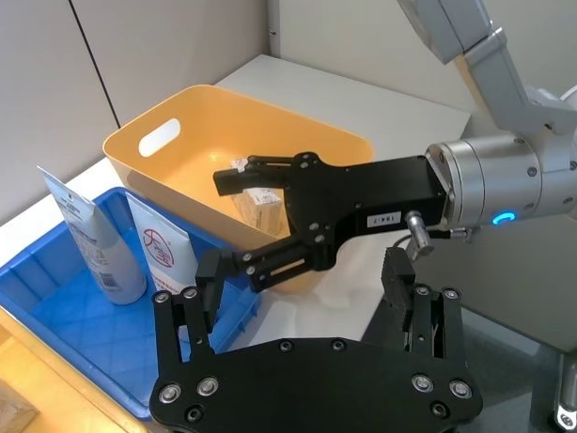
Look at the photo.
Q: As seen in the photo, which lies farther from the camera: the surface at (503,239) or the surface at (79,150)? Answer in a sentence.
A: Of the surface at (503,239) and the surface at (79,150), the one sitting further away is the surface at (503,239).
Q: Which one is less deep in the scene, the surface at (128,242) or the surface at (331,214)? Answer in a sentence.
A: Between the surface at (128,242) and the surface at (331,214), the one more in the foreground is the surface at (331,214).
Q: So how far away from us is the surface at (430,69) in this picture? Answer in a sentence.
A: From the lens, the surface at (430,69) is about 80.8 centimetres away.
